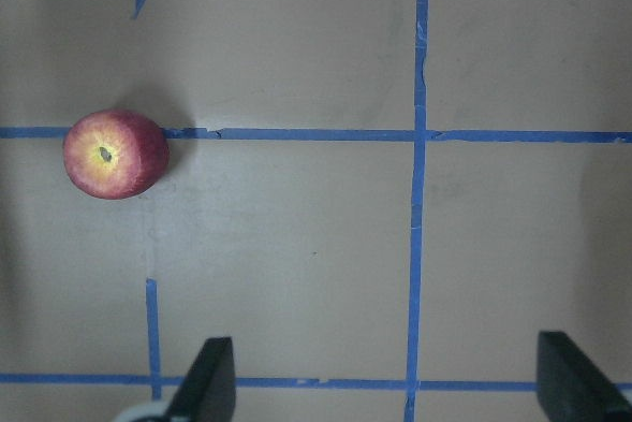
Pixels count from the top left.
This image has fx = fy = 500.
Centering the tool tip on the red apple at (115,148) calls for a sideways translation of 19.0 cm to the left.
